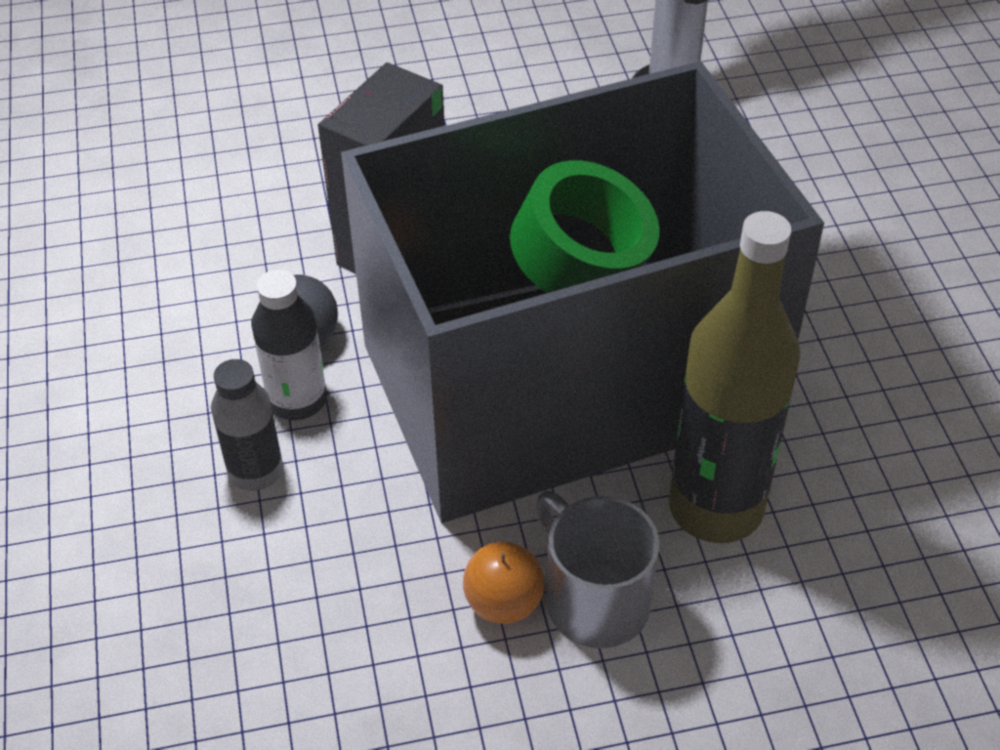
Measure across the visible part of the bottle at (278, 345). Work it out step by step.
Actual size ≈ 4.9 cm
Endpoints: (256, 350), (317, 339)
Apparent size = √((317 − 256)² + (350 − 339)²) = 62 px
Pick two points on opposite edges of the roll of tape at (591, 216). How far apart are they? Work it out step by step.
Actual size ≈ 11.1 cm
Endpoints: (511, 240), (647, 201)
Apparent size = √((647 − 511)² + (240 − 201)²) = 141 px
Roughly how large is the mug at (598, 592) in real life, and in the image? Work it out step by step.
Actual size ≈ 11.1 cm
Endpoints: (598, 496), (598, 647)
Apparent size = 647 − 496 = 151 px
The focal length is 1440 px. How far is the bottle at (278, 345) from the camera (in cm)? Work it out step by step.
Distance = focal length × actual size ÷ apparent size = 1440 × 4.9 ÷ 62 = 113.8 cm
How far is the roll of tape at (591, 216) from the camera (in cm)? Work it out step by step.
Distance = focal length × actual size ÷ apparent size = 1440 × 11.1 ÷ 141 = 113.4 cm
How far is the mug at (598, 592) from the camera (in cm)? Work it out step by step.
Distance = focal length × actual size ÷ apparent size = 1440 × 11.1 ÷ 151 = 105.9 cm
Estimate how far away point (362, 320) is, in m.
1.223
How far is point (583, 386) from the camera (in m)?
1.069
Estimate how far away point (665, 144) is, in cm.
119.6
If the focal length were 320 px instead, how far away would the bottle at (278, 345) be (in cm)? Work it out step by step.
Distance = focal length × actual size ÷ apparent size = 320 × 4.9 ÷ 62 = 25.3 cm
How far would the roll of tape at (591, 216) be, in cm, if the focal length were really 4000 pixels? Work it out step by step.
Distance = focal length × actual size ÷ apparent size = 4000 × 11.1 ÷ 141 = 314.9 cm
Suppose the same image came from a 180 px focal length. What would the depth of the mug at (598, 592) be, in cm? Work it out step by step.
Distance = focal length × actual size ÷ apparent size = 180 × 11.1 ÷ 151 = 13.2 cm
